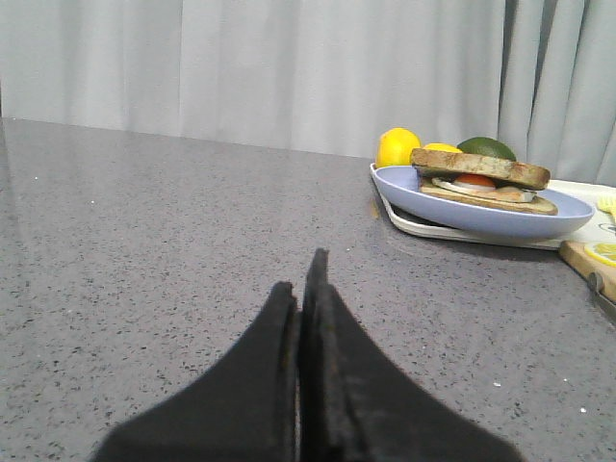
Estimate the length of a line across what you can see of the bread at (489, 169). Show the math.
Actual span: about 13.8 cm
Opposite edges: (412, 160), (549, 177)
Span in the image = sqrt((549 - 412)^2 + (177 - 160)^2) = 138 px
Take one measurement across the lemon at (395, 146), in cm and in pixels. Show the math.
Actual span: about 5.6 cm
Opposite edges: (378, 148), (420, 144)
Span in the image = sqrt((420 - 378)^2 + (148 - 144)^2) = 42 px
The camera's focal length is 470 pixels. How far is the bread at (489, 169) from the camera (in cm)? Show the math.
Depth = focal length * actual span / span in the image = 470 * 13.8 / 138 = 47.0 cm
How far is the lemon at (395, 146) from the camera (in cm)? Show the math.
Depth = focal length * actual span / span in the image = 470 * 5.6 / 42 = 62.7 cm
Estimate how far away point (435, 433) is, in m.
0.060
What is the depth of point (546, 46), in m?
0.736
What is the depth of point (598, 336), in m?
0.323
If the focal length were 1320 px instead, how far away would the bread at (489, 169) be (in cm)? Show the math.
Depth = focal length * actual span / span in the image = 1320 * 13.8 / 138 = 132.0 cm
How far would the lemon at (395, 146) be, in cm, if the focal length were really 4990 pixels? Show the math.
Depth = focal length * actual span / span in the image = 4990 * 5.6 / 42 = 665.3 cm
